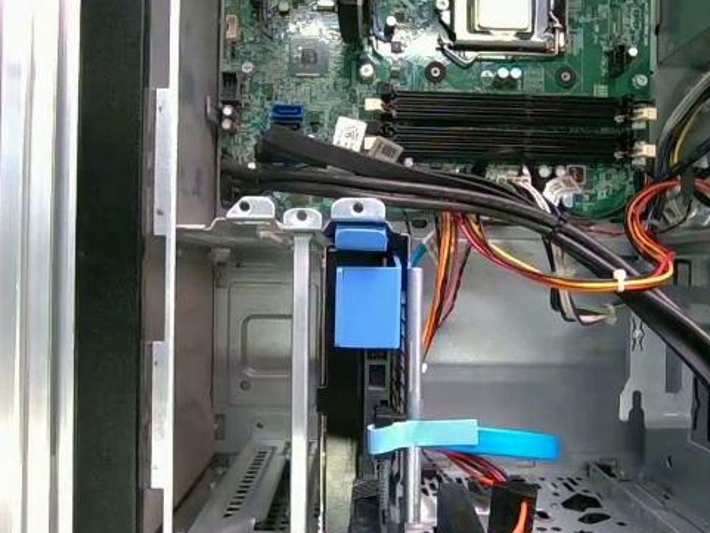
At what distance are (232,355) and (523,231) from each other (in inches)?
7.23

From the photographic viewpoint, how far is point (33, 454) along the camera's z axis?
1.129ft

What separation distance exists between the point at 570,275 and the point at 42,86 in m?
0.313

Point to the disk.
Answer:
(365, 304)

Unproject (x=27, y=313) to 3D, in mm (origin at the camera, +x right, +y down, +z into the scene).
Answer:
(-191, 28, 345)

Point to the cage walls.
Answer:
[260, 359]

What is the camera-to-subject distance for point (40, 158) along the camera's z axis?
13.60 inches

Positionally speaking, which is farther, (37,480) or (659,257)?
(37,480)

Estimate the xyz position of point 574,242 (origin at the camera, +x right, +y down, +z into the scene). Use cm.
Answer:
(10.0, -1.1, 26.2)

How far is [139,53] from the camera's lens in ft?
0.558

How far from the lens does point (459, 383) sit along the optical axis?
0.340 metres

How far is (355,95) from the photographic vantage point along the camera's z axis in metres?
0.327

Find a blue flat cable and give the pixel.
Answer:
(465,437)

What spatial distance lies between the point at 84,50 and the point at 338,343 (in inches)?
4.46

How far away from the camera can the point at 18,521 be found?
1.129 ft

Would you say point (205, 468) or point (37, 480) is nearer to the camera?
point (205, 468)

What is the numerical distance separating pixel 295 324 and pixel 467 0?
0.230 meters

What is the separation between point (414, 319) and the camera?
19.7cm

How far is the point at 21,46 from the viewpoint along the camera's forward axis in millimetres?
346

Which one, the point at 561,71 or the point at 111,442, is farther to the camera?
the point at 561,71
